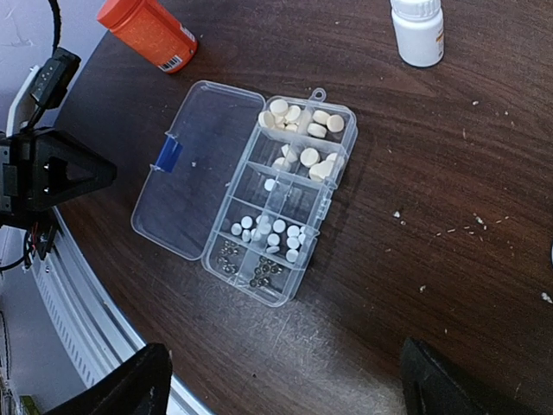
Would someone who claims the lid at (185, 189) lies right of the image centre be mistaken?
Answer:
yes
Should a hand pushing the orange bottle at (141, 22) toward the gripper rest on its right side, camera's view?
Answer:
no
